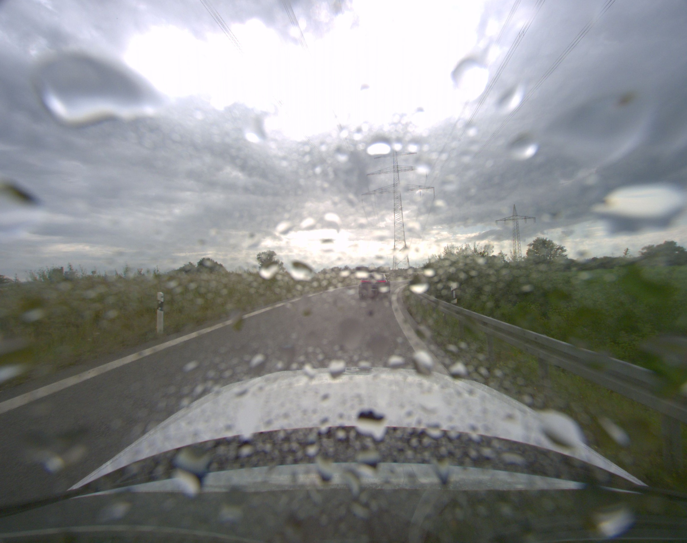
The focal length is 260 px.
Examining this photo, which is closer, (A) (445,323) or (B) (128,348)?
(B) (128,348)

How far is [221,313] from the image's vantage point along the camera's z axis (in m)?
9.76

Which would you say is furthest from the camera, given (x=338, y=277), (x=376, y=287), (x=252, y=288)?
(x=338, y=277)

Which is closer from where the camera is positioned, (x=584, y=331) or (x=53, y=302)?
(x=584, y=331)

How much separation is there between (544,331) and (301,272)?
98.8ft

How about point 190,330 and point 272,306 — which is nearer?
point 190,330

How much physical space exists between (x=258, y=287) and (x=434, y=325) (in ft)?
56.5

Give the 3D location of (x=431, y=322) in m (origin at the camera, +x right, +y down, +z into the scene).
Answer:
(2.41, 1.50, 7.48)

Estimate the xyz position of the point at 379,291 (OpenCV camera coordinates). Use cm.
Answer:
(176, 117, 1438)

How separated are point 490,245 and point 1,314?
21277 mm

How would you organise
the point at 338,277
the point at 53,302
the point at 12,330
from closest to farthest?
the point at 12,330 < the point at 53,302 < the point at 338,277

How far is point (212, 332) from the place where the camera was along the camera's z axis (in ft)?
21.4

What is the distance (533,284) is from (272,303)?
1208 cm

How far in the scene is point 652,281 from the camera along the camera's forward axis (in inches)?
2099

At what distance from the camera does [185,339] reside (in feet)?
18.9

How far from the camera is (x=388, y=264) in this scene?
1445 cm

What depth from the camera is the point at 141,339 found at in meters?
6.04

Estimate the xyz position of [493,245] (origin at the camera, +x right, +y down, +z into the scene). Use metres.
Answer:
(9.08, -1.49, 16.10)

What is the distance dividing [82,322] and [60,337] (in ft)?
5.57

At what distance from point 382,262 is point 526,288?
23.8ft

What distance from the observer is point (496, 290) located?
1323 centimetres

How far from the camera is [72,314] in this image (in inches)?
340

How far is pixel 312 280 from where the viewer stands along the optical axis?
32.8m
